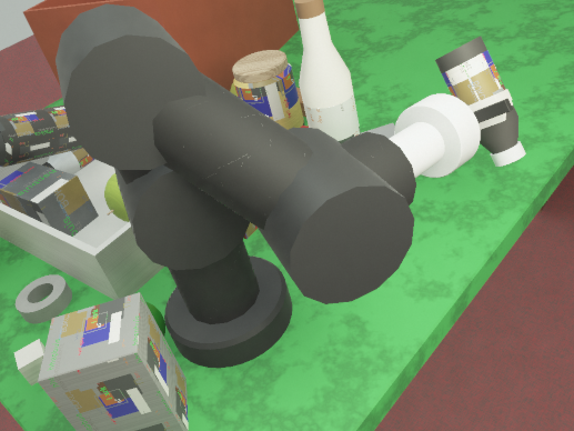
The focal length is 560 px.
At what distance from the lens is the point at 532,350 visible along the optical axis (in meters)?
1.31

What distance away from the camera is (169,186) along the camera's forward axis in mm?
415

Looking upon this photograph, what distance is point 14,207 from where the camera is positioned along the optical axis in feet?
2.54

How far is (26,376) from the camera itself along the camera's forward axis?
1.829 feet

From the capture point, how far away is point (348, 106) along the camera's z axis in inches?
25.70

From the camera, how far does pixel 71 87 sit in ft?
1.16

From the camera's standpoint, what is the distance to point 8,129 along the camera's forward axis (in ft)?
2.46

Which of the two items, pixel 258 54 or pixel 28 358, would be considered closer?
pixel 28 358

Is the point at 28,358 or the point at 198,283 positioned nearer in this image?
the point at 198,283

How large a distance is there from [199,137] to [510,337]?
118.2 centimetres

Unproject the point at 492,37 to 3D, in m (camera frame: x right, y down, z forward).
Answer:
(0.345, -0.299, 0.959)

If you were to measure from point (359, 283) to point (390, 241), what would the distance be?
0.125 feet

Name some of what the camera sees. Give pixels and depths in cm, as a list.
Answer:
- box [48, 197]: 72.1 cm
- jar [22, 137]: 76.5 cm
- bottle [324, 74]: 62.6 cm

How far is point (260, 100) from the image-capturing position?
787 mm

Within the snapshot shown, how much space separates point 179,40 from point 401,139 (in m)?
0.53

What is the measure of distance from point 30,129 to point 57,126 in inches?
1.66

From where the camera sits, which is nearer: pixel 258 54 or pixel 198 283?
pixel 198 283

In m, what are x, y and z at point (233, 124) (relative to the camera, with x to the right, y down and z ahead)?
(-0.037, -0.063, 0.390)
